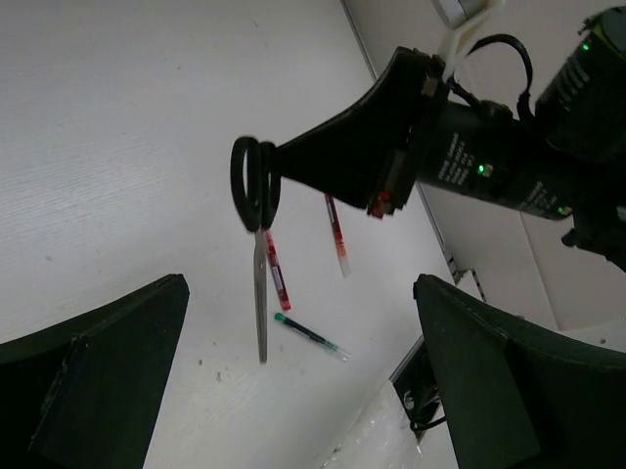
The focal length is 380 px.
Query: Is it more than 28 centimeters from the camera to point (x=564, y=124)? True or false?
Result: false
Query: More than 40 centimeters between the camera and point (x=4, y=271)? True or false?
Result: false
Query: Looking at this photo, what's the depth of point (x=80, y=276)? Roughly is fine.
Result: approximately 34 centimeters
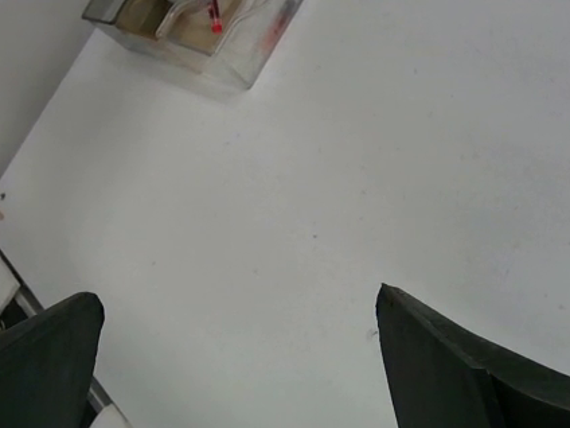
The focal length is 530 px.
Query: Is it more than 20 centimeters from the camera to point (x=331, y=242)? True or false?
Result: true
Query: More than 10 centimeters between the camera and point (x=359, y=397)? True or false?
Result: true
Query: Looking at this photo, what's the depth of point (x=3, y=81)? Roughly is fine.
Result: approximately 67 centimeters
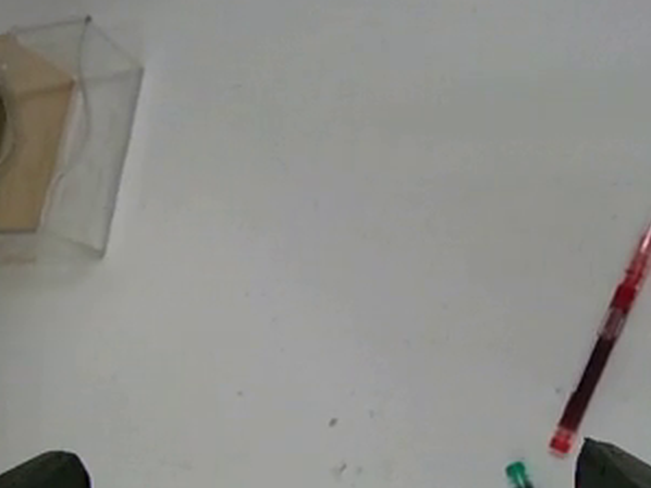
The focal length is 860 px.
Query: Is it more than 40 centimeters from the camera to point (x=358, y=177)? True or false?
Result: true
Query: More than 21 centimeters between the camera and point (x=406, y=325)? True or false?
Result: true
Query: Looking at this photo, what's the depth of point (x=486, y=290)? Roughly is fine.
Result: approximately 45 centimeters
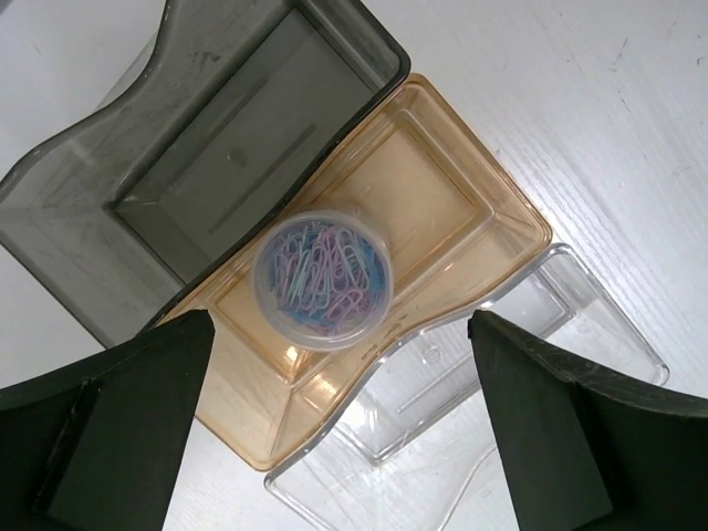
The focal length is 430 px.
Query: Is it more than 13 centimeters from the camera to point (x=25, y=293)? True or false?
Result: true
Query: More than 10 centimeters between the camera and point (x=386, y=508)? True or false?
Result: true
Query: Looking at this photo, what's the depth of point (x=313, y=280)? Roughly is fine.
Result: approximately 18 centimeters
